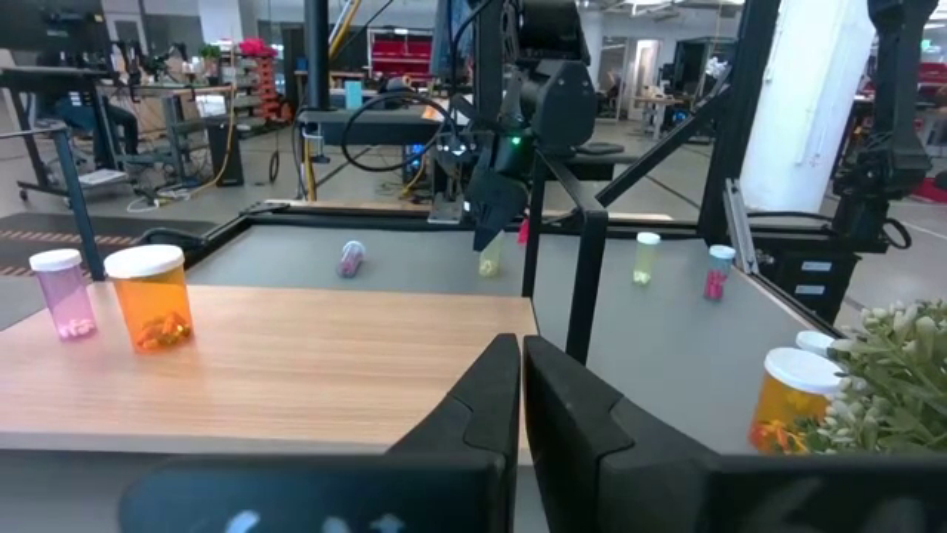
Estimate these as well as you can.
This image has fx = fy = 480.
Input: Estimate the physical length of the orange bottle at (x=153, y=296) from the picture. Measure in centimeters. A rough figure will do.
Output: I'd put the orange bottle at (x=153, y=296) at 8 centimeters.
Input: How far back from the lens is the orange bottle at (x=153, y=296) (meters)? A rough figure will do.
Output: That's 0.34 meters.
